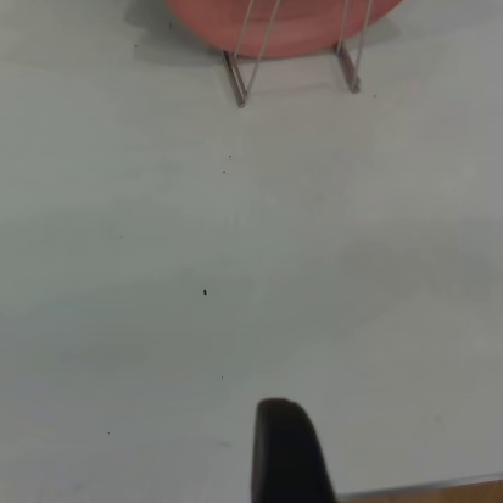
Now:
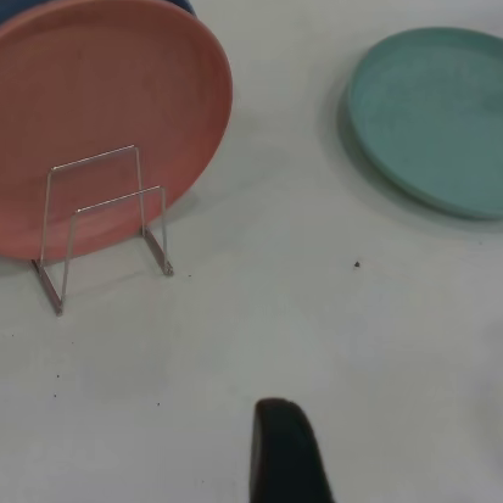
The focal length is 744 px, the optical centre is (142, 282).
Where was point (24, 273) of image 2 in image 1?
[216, 66]
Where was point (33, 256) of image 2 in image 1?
[229, 48]
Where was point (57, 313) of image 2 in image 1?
[240, 105]
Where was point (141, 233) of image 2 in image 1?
[335, 50]
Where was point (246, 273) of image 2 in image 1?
[433, 104]
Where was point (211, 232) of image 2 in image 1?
[405, 61]
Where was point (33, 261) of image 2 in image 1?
[227, 54]
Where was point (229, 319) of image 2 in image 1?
[406, 141]
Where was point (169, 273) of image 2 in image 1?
[355, 90]
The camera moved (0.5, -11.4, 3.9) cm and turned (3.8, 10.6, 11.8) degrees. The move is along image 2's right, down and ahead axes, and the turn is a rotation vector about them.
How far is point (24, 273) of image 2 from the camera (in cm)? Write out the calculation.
Match in image 1: (216, 66)
Lens distortion: small
With the camera's turn undone = (216, 66) rotated by (-3.8, -10.6, -11.8) degrees = (39, 121)
Shift in y = 121 - 273 = -152 px
Pixels from centre = 121 - 282 = -161 px
Depth = (focal length * move down - pixels from centre * move ahead) / shift = (744 * (-11.4) - (-161) * 3.9) / (-152) = (-8481.6 - (-627.9)) / (-152) = -7853.7 / (-152) = 51.7 cm
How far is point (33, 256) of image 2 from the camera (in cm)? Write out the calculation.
Match in image 1: (229, 48)
Lens distortion: small
With the camera's turn undone = (229, 48) rotated by (-3.8, -10.6, -11.8) degrees = (48, 102)
Shift in y = 102 - 256 = -154 px
Pixels from centre = 102 - 282 = -180 px
Depth = (focal length * move down - pixels from centre * move ahead) / shift = (744 * (-11.4) - (-180) * 3.9) / (-154) = (-8481.6 - (-702)) / (-154) = -7779.6 / (-154) = 50.5 cm
